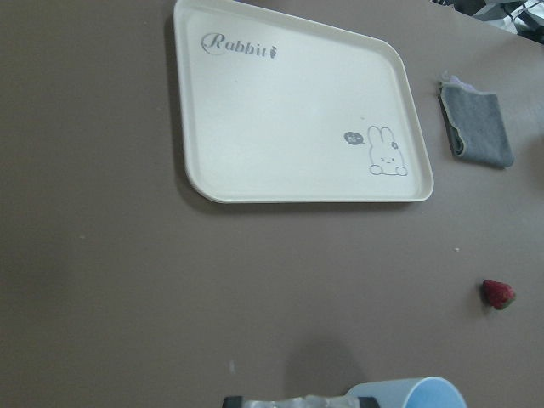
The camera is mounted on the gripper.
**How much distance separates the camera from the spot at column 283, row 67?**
43.2 cm

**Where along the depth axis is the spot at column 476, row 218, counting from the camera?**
52.1 cm

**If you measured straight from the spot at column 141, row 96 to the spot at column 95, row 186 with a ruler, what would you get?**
9.2 cm

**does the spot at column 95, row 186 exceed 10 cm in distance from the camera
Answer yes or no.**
Yes

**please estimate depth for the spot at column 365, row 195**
43.3 cm

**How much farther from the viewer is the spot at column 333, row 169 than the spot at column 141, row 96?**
7.9 cm

